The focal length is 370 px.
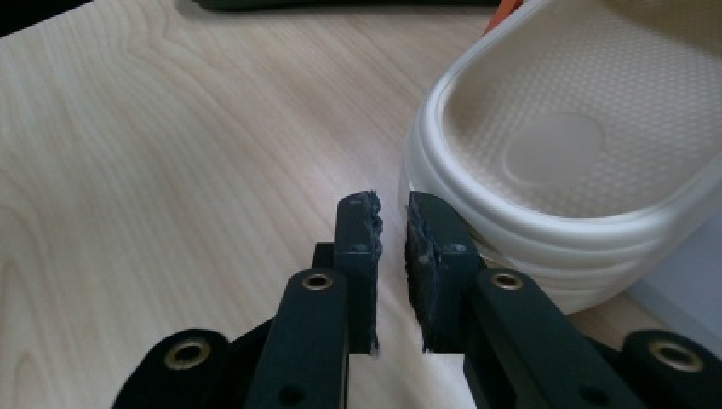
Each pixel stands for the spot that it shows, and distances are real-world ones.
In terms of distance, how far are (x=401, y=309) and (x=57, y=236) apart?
16.6cm

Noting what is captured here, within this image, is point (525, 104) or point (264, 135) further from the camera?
point (264, 135)

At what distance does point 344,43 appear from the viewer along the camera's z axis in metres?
0.23

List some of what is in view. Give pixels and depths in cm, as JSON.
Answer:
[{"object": "cream clog", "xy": [562, 154], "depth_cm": 10.1}]

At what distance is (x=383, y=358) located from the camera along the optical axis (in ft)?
0.43

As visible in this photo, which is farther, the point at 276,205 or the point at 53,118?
the point at 53,118

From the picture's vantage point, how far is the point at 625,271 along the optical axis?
0.09m

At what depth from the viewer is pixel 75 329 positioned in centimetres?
14.9

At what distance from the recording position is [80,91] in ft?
0.76

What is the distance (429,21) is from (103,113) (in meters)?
0.21

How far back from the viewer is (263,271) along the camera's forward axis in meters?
0.15

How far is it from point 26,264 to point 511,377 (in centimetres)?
20.8

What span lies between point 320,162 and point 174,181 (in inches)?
2.94

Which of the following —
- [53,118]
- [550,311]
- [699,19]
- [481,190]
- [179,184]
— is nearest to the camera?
[550,311]

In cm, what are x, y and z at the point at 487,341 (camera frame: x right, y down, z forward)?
(2.3, 2.5, 6.7)

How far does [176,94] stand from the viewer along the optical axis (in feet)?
0.72

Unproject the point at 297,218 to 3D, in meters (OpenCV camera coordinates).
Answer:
(-0.028, 0.007, 0.166)

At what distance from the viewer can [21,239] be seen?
0.18 m
